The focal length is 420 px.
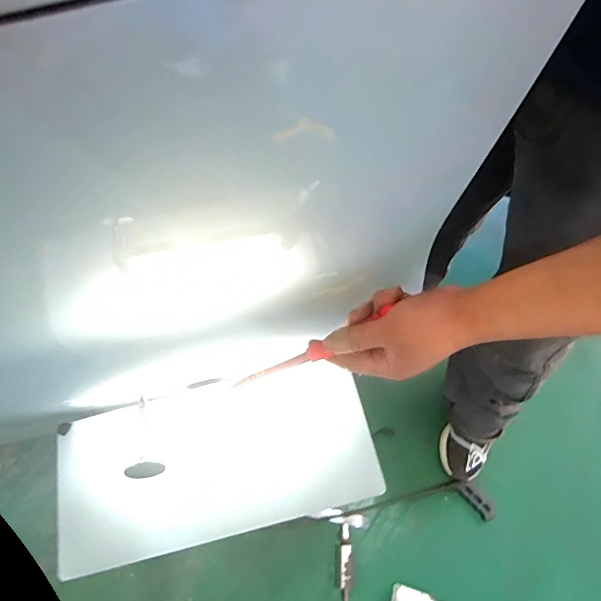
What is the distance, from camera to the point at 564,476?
3.768ft

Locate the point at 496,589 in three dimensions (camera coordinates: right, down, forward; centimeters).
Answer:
(46.3, 68.4, 98.1)

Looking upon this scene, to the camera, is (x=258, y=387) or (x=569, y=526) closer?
(x=258, y=387)

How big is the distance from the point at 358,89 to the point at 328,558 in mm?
983

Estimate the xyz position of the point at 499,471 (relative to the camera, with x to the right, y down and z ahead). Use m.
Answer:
(0.567, 0.487, 1.181)

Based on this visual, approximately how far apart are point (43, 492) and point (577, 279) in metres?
1.202

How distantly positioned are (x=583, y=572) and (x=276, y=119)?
1.269 m

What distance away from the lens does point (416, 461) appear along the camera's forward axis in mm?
1077

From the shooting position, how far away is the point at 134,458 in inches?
21.68

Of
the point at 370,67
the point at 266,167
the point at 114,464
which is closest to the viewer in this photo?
the point at 370,67

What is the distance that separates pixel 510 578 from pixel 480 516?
16.1 centimetres

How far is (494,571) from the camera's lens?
100.9 cm

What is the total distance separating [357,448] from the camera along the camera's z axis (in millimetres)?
549

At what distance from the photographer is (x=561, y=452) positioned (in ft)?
3.896

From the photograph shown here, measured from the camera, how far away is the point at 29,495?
1.008 meters

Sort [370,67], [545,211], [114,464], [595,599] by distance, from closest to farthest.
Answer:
[370,67], [545,211], [114,464], [595,599]

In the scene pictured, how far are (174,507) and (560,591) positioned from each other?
100.4cm

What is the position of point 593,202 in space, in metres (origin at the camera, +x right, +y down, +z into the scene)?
(0.307, -0.102, 0.435)

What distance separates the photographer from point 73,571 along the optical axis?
0.492 m

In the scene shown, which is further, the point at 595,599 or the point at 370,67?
the point at 595,599

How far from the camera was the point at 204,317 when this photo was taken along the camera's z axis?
0.437 meters

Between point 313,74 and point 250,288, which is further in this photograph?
point 250,288

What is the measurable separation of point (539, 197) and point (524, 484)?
3.209 ft
